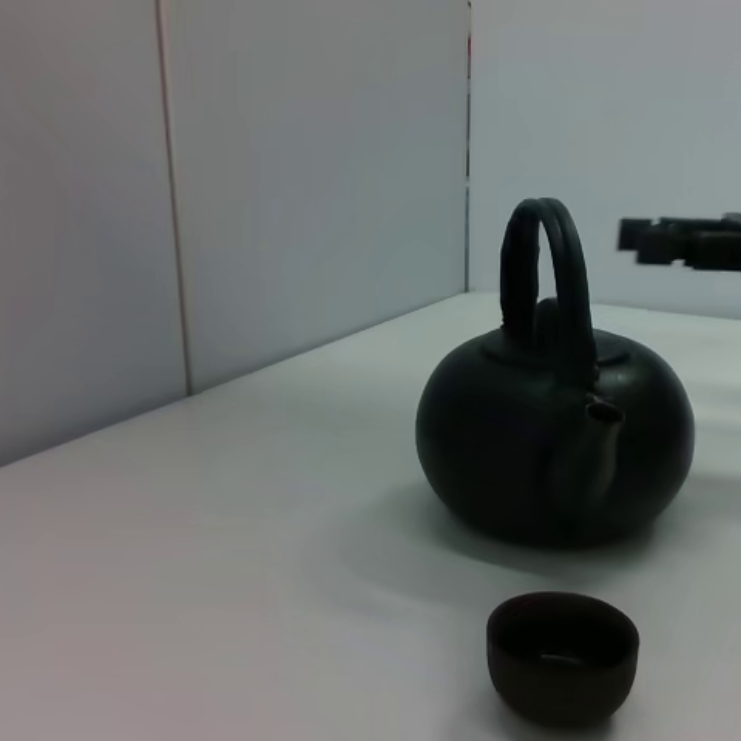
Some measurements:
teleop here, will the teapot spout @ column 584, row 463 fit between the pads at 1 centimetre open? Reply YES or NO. NO.
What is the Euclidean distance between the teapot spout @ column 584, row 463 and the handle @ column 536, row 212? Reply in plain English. The distance is about 11.4 centimetres.
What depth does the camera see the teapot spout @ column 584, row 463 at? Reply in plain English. The camera is 37.7 centimetres from the teapot spout @ column 584, row 463.
